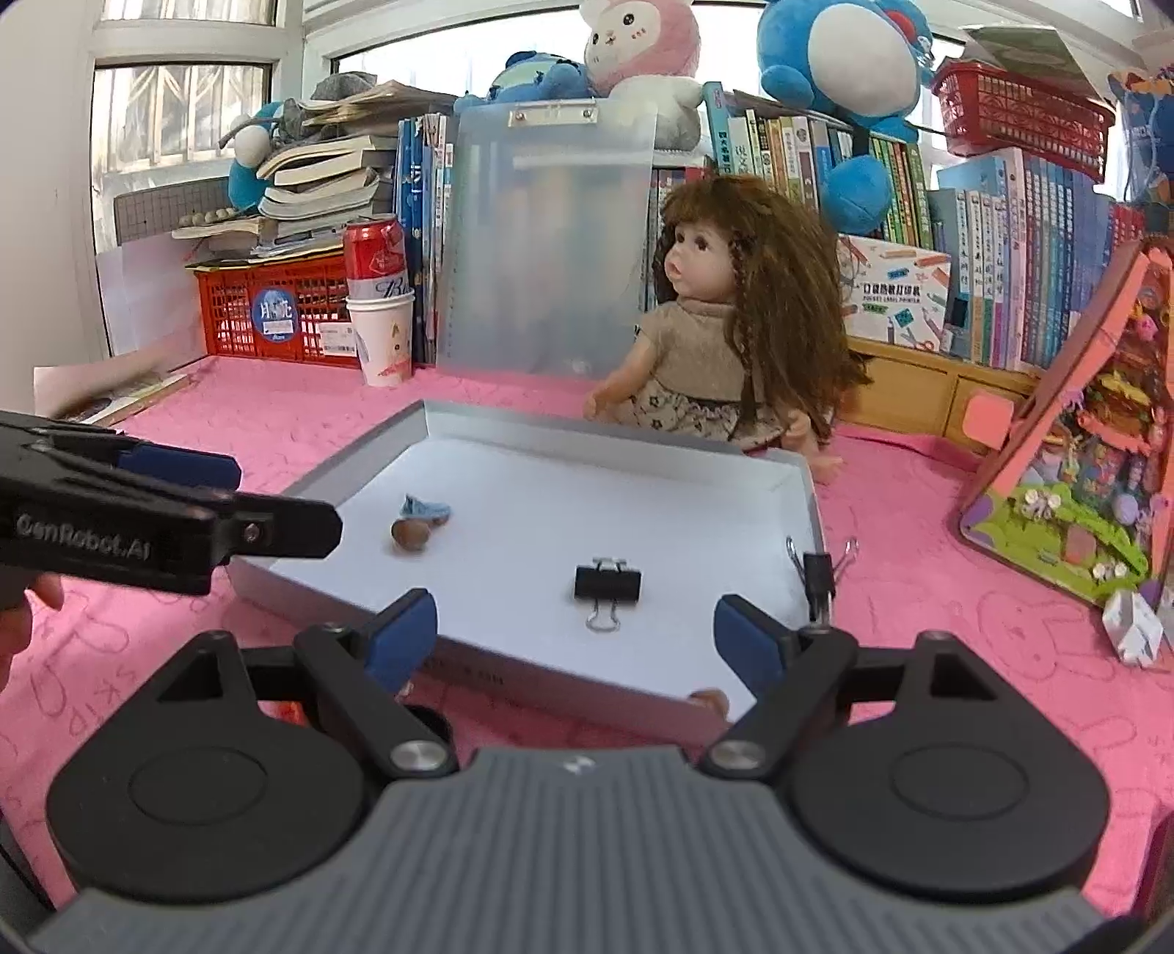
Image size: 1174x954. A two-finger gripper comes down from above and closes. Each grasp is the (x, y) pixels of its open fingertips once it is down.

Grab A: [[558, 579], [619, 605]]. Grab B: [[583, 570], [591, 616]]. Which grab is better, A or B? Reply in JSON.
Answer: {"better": "B", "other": "slips"}

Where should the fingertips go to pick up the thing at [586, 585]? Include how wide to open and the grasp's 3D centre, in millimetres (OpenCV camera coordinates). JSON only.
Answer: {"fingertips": [[562, 591], [651, 594]], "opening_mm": 46, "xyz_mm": [14, 65, 276]}

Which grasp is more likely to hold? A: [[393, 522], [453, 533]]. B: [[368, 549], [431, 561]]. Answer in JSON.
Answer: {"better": "A", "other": "misses"}

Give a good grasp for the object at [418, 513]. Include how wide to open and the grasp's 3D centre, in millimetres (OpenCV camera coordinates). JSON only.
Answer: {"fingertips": [[388, 522], [453, 540]], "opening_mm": 48, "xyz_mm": [-97, 39, 318]}

